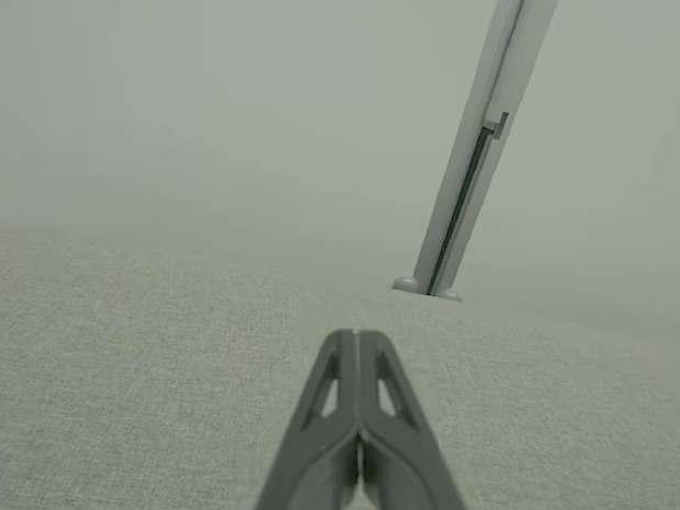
Question: Length of the straight line joining the point at 279,333 and the point at 663,369? Answer in centimeters.
Answer: approx 33cm

Question: Length of the straight line joining the point at 615,32 and the point at 407,31? Answer in centimeters.
Answer: approx 26cm

Question: Length of the straight line joining the point at 511,106 and the point at 288,14? Answer in centimeters.
Answer: approx 30cm

